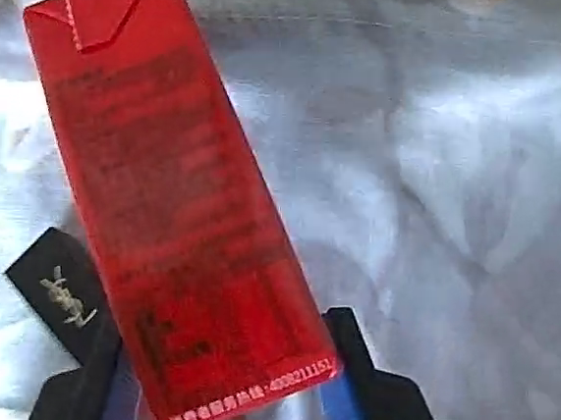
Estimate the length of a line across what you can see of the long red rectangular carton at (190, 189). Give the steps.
Real size ~ 3.4 cm
Endpoints: (84, 231), (257, 163)
Apparent size = sqrt((257 - 84)**2 + (231 - 163)**2) = 186 px
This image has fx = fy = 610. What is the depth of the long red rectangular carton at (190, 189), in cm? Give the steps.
Distance = focal length * real size / apparent size = 610 * 3.4 / 186 = 11.2 cm
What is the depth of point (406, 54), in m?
0.187
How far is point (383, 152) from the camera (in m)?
0.189
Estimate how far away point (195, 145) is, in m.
0.112
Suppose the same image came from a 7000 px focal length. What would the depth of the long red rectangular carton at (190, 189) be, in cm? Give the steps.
Distance = focal length * real size / apparent size = 7000 * 3.4 / 186 = 128.0 cm
